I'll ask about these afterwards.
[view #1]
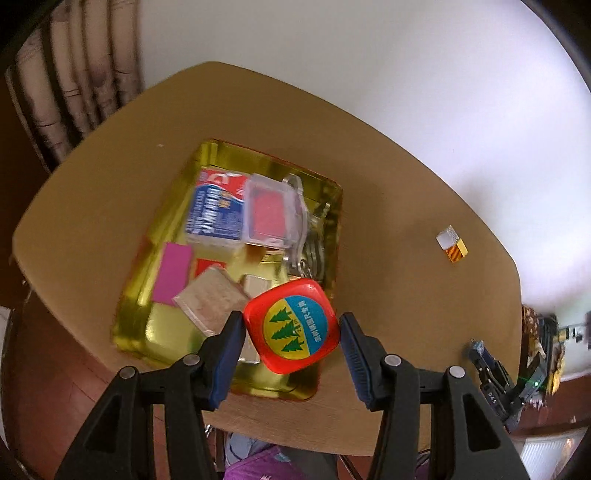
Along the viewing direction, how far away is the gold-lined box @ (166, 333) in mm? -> 194
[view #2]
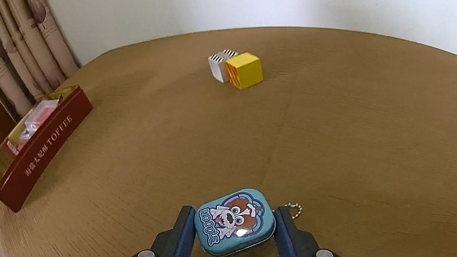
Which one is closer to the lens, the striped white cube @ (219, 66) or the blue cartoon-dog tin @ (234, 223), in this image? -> blue cartoon-dog tin
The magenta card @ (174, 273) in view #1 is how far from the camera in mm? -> 195
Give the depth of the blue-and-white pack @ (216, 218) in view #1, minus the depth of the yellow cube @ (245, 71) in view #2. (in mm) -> -36
